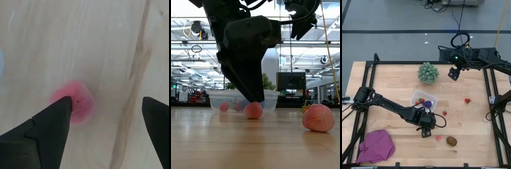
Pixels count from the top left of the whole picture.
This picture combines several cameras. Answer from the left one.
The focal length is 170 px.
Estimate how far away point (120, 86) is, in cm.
13.8
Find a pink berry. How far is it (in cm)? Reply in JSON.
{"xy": [75, 100], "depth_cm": 13.2}
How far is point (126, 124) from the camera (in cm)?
13.7
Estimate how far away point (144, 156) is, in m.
0.137
